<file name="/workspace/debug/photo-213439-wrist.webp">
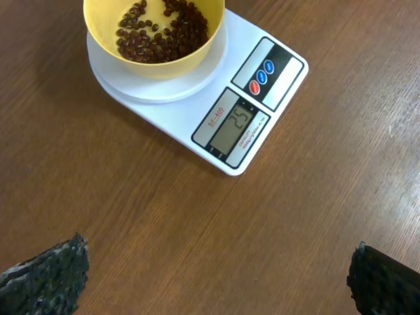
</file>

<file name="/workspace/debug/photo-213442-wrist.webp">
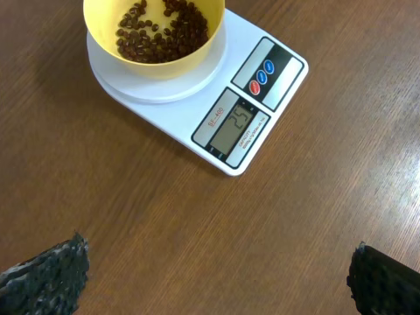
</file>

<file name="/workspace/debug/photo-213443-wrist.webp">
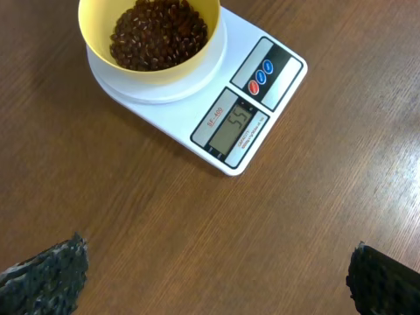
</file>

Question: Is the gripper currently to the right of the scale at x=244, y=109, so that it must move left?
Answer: No.

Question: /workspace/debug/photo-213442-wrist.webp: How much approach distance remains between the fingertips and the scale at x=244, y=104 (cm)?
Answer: 21.5 cm.

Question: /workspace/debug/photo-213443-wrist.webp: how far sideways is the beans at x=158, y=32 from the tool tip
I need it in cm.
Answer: Left by 6.3 cm.

